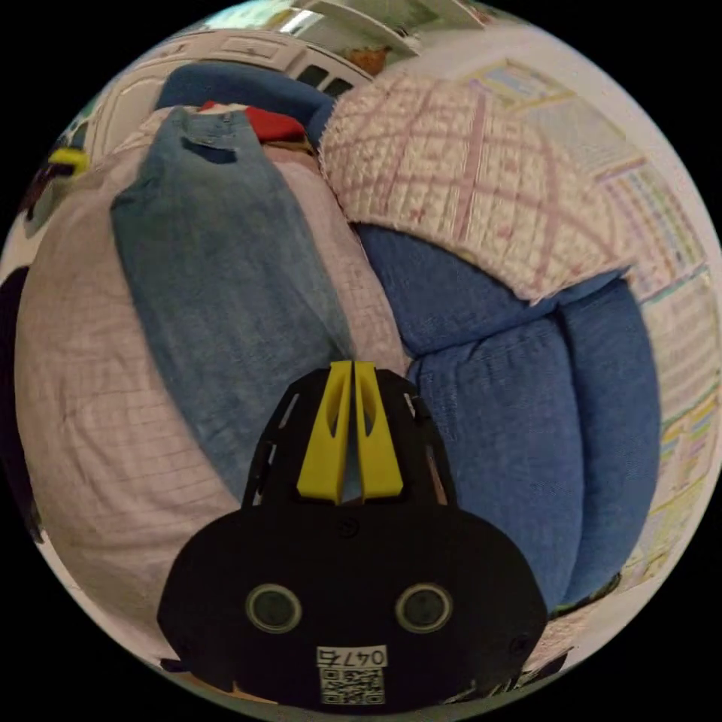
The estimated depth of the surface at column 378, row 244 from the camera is 45.0 cm.
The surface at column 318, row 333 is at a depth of 34.9 cm.
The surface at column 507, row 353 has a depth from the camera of 36.0 cm.
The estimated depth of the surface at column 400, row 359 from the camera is 48.7 cm.
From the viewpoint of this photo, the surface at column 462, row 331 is 42.0 cm away.
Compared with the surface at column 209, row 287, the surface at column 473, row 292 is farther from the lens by 12.7 cm.
